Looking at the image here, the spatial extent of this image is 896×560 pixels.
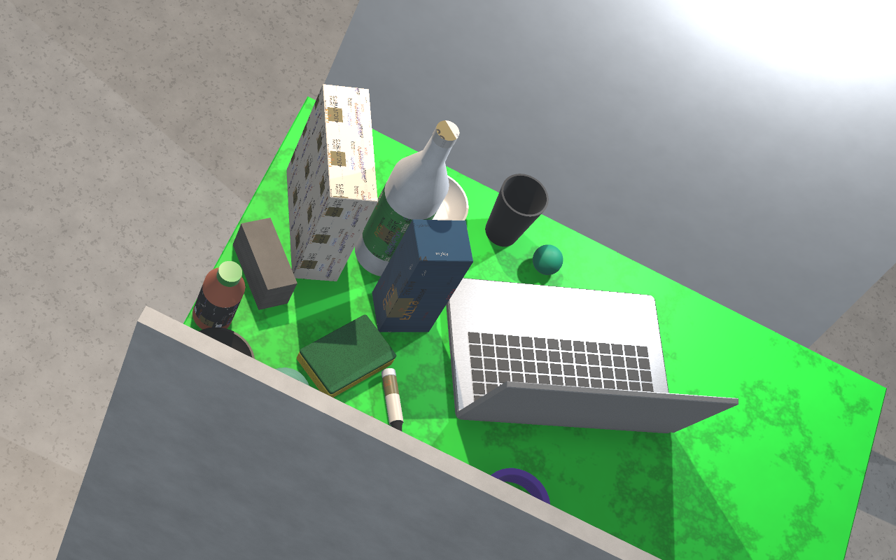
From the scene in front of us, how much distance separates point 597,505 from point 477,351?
0.259 metres

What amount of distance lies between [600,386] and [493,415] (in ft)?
0.602

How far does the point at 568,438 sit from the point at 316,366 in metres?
0.358

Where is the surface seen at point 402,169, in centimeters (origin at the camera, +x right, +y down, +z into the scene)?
(-5.8, -14.1, 228.2)

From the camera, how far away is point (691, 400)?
2.253 meters

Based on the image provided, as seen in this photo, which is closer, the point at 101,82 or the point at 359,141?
the point at 359,141

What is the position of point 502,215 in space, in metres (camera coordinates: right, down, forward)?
(0.074, -0.088, 2.462)

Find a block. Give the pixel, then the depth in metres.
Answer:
(264, 263), 2.327 metres

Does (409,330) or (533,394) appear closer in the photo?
(533,394)

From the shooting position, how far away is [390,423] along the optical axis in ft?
7.609

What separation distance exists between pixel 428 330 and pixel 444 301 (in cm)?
8.3

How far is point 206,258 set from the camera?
131.14 inches

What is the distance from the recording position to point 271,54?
3.611 meters

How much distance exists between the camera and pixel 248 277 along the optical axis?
236.1 centimetres

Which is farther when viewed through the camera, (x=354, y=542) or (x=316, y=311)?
(x=316, y=311)

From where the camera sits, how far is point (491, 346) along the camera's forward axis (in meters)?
2.421

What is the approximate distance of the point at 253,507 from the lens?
1992mm

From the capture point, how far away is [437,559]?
1935mm
